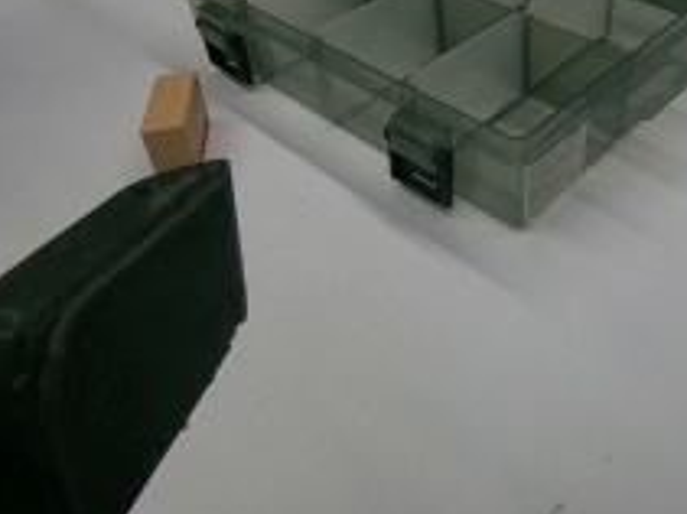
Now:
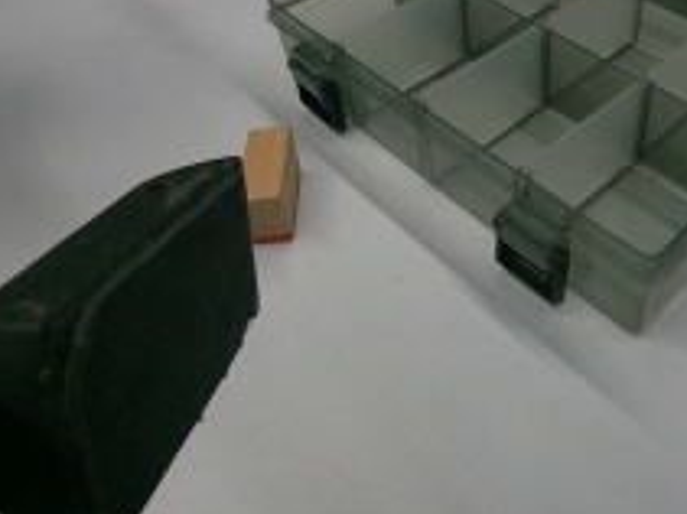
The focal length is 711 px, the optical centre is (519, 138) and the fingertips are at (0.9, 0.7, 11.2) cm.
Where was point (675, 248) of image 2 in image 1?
[543, 131]
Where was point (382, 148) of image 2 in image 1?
[289, 98]
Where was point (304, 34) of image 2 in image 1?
out of view
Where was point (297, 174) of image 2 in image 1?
[205, 119]
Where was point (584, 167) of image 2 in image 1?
[470, 87]
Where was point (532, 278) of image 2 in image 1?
[424, 188]
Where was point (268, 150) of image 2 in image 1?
[173, 91]
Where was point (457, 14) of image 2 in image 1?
out of view
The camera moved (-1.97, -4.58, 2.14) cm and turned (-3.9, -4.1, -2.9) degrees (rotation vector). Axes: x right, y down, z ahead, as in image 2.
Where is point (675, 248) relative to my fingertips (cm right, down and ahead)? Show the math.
Match in image 1: (543, 131)
Lens distortion: small
With the camera's turn undone = (543, 131) rotated by (3.9, 4.1, 2.9) degrees = (596, 85)
Parallax in y = 85 - 248 = -163 px
Pixels from centre = 85 - 138 = -53 px
Depth = (focal length * move down - pixels from centre * move ahead) / parallax = (711 * (-4.58) - (-53) * 2.14) / (-163) = (-3256.38 - (-113.42)) / (-163) = -3142.96 / (-163) = 19.3 cm
Right of the camera = (x - centre x) * depth / focal length = (675 - 519) * 19.3 / 711 = 4.2 cm
Down from the camera = (y - centre y) * depth / focal length = (248 - 138) * 19.3 / 711 = 3.0 cm
Offset = (right, down, depth) - fingertips = (4.2, 3.0, 19.3) - (0.9, 0.7, 11.2) = (3.3, 2.3, 8.1) cm
Would the fingertips close on that exact spot? no
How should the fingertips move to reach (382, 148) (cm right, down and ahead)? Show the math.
Match in image 1: (289, 98)
Lens distortion: small
With the camera's turn undone = (289, 98) rotated by (3.9, 4.1, 2.9) degrees = (346, 40)
Parallax in y = 40 - 148 = -108 px
Pixels from centre = 40 - 138 = -98 px
Depth = (focal length * move down - pixels from centre * move ahead) / parallax = (711 * (-4.58) - (-98) * 2.14) / (-108) = (-3256.38 - (-209.72)) / (-108) = -3046.66 / (-108) = 28.2 cm
Right of the camera = (x - centre x) * depth / focal length = (382 - 519) * 28.2 / 711 = -5.4 cm
Down from the camera = (y - centre y) * depth / focal length = (148 - 138) * 28.2 / 711 = 0.4 cm
Offset = (right, down, depth) - fingertips = (-5.4, 0.4, 28.2) - (0.9, 0.7, 11.2) = (-6.3, -0.3, 17.0) cm
Would the fingertips close on that exact spot? no
